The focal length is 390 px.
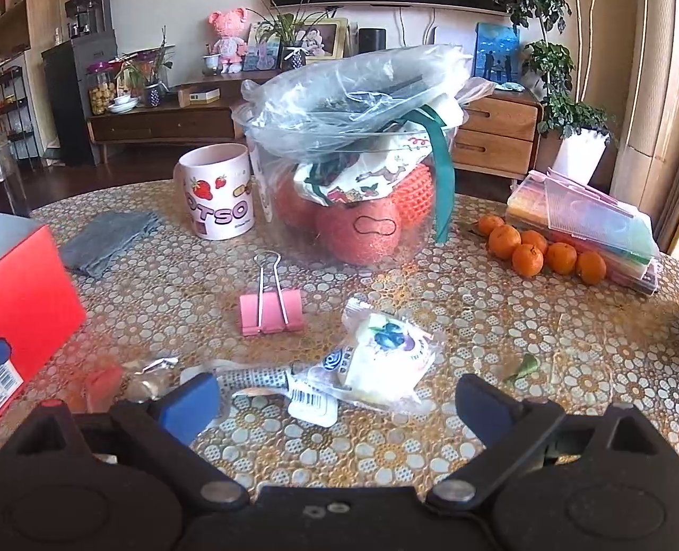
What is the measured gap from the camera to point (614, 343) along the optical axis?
0.295 meters

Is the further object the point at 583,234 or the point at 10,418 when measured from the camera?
the point at 583,234

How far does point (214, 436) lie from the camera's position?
239mm

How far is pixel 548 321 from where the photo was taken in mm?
323

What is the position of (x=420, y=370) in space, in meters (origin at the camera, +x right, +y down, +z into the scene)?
(0.051, 0.060, 0.243)

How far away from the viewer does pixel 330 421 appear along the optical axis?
239 mm

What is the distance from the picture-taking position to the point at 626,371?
0.267 meters

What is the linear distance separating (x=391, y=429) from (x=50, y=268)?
308 mm

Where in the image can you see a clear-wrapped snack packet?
(384, 353)

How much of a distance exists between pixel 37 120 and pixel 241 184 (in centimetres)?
296.8

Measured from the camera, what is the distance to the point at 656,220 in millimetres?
1220

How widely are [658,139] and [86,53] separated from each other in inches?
118.80

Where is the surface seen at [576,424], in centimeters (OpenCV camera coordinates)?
(5.5, 3.4, 7.5)

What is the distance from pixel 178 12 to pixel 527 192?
7.466 ft

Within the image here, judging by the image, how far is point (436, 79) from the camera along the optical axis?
324 mm

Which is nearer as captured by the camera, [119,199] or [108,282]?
[108,282]

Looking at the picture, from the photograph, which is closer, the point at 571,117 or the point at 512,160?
the point at 571,117

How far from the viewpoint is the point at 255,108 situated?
355 mm
